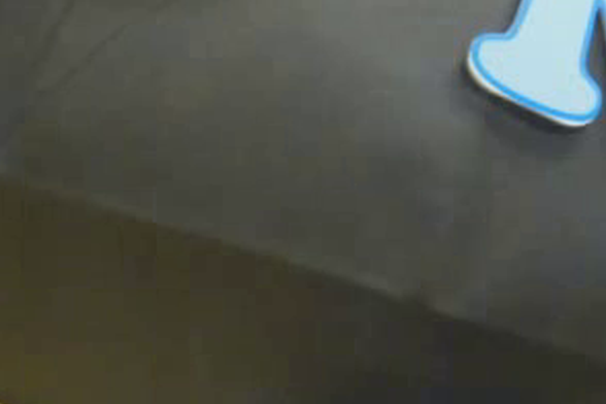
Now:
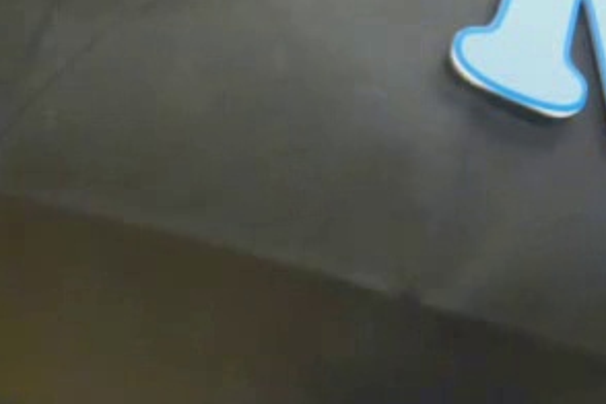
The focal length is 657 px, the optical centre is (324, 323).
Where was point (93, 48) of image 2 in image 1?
[111, 44]
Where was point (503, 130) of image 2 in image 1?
[517, 137]
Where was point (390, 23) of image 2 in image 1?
[408, 27]
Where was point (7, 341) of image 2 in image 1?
[14, 334]
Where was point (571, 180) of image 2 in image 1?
[582, 189]
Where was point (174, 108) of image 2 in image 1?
[190, 106]
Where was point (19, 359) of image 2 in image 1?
[26, 353]
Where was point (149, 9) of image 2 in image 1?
[168, 6]
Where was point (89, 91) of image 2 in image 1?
[105, 87]
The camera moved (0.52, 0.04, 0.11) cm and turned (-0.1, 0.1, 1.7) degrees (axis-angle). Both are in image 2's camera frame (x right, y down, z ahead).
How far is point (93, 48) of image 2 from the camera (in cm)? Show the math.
Match in image 1: (111, 44)
Lens distortion: too large to triangulate
Estimated depth ≈ 43.8 cm
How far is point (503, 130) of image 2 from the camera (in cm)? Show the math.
Match in image 1: (517, 137)
Lens distortion: too large to triangulate
Estimated depth ≈ 49.4 cm
